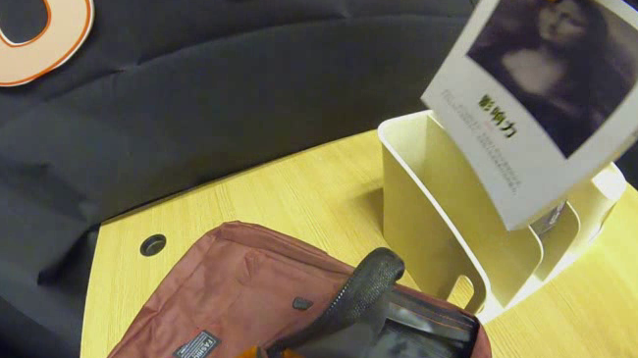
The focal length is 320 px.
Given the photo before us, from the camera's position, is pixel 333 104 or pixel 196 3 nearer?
pixel 196 3

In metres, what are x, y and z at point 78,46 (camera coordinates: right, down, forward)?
(-0.326, -0.243, 0.320)

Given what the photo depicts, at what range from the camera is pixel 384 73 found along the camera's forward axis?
566mm

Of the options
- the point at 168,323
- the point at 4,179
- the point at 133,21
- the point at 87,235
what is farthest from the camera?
the point at 87,235

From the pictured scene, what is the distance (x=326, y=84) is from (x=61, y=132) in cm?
47.4

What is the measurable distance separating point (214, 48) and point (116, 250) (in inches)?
18.42

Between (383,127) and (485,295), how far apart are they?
23.9cm

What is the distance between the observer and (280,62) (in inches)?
18.75

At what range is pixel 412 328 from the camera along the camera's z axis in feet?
0.936

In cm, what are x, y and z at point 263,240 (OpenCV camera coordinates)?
(-6.4, 8.1, 35.3)

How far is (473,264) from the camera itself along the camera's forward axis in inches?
10.15

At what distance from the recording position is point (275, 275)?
330mm

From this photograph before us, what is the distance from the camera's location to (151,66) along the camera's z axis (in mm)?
397

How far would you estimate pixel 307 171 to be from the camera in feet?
2.090

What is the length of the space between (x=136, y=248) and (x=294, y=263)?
365mm

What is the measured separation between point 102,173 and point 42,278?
28.5 centimetres

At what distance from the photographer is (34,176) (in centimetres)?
42.5

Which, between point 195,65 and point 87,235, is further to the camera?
point 87,235

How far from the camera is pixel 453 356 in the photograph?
26.4 cm

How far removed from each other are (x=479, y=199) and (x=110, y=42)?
543 millimetres

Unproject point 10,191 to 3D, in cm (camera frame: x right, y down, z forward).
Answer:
(-61.4, -0.6, 40.8)

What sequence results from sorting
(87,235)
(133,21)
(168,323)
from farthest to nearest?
(87,235)
(133,21)
(168,323)

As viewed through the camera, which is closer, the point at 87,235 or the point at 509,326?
the point at 509,326
